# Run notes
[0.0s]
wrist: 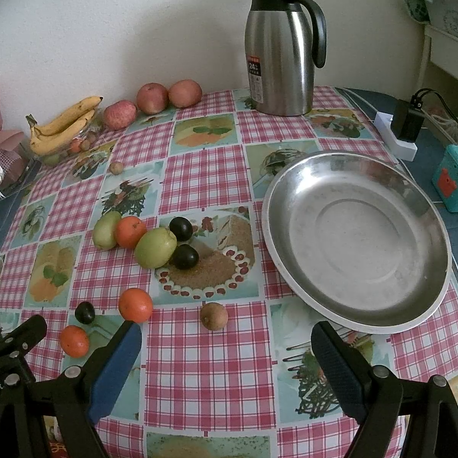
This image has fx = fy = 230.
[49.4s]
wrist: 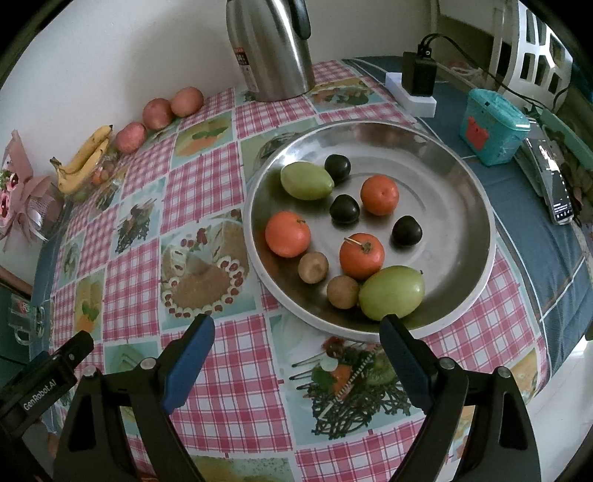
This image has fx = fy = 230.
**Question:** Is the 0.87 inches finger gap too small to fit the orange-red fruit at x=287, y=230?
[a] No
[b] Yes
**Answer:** b

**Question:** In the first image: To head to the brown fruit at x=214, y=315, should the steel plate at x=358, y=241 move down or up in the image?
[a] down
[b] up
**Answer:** a

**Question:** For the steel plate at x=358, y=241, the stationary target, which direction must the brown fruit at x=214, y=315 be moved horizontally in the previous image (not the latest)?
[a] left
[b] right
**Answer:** b

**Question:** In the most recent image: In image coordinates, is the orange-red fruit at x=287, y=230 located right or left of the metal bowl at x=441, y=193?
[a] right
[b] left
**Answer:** b

